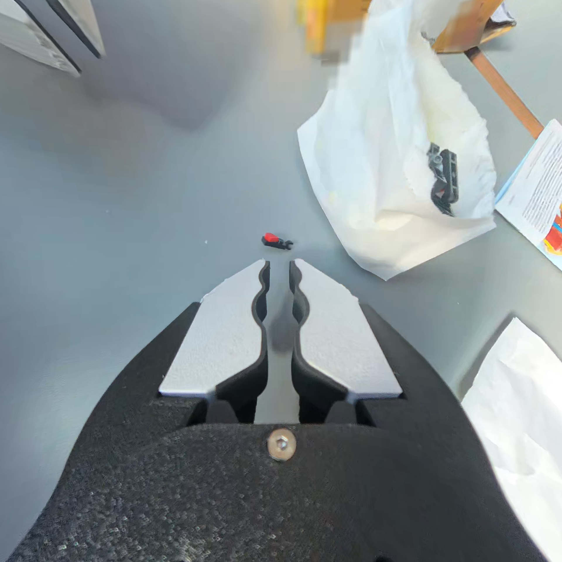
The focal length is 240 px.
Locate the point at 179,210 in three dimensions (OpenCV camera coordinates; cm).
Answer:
(-7.0, -4.9, 16.4)

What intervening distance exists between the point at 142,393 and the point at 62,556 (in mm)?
29

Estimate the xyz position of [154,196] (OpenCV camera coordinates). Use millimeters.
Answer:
(-87, -58, 162)

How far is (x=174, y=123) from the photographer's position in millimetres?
173

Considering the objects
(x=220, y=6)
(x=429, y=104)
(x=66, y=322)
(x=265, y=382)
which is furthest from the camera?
(x=220, y=6)

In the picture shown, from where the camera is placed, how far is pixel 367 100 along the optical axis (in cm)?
12.7

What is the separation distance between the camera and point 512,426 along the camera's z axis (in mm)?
157

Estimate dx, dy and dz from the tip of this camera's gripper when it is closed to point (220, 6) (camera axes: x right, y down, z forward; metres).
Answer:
(-0.049, -0.218, 0.052)

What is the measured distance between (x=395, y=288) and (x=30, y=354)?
239 millimetres

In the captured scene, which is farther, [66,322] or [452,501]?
[66,322]

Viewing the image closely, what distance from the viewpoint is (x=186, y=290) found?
0.512ft

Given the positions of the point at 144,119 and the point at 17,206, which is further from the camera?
the point at 144,119

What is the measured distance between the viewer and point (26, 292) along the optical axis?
0.14 m

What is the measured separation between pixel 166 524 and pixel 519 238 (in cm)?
29.1

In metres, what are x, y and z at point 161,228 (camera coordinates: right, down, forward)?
(-0.081, -0.036, 0.160)

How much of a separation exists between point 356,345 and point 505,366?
0.18 meters

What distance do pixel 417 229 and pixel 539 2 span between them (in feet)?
1.23

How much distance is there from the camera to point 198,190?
16.8 cm

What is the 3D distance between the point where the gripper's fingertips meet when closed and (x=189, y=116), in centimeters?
13.6

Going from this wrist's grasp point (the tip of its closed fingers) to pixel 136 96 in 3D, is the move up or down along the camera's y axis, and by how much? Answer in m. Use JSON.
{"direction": "up", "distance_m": 0.124}

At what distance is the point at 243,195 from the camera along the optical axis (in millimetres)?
173

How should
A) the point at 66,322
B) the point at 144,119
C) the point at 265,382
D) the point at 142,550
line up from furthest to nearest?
the point at 144,119, the point at 66,322, the point at 265,382, the point at 142,550

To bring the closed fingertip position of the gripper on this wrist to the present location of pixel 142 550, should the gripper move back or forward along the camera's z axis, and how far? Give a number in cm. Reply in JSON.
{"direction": "back", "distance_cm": 10.6}

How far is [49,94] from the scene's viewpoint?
0.16 metres

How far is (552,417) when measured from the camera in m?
0.17

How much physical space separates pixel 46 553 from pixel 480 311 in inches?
9.78

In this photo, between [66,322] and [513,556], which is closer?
[513,556]
